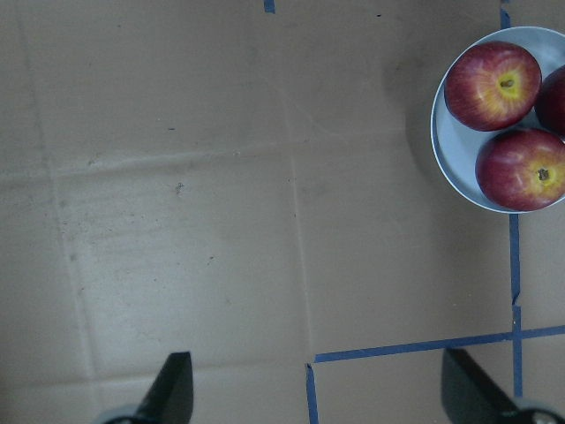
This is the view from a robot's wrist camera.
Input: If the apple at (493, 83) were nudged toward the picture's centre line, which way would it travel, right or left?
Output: left
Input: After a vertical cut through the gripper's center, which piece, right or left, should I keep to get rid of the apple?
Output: left
